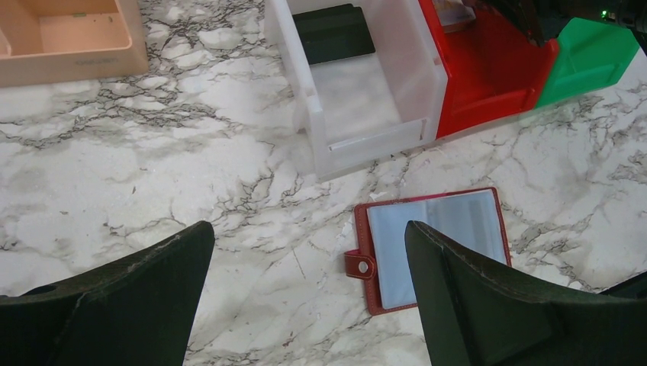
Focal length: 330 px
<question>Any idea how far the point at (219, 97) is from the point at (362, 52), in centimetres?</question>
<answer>approx 15.1 cm</answer>
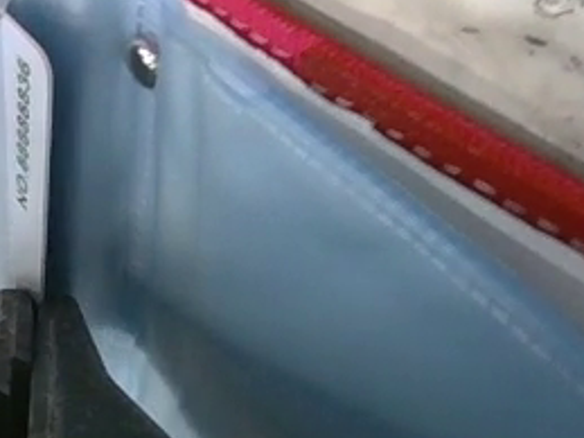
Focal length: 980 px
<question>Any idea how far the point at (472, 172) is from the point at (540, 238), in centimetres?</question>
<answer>approx 0.8 cm</answer>
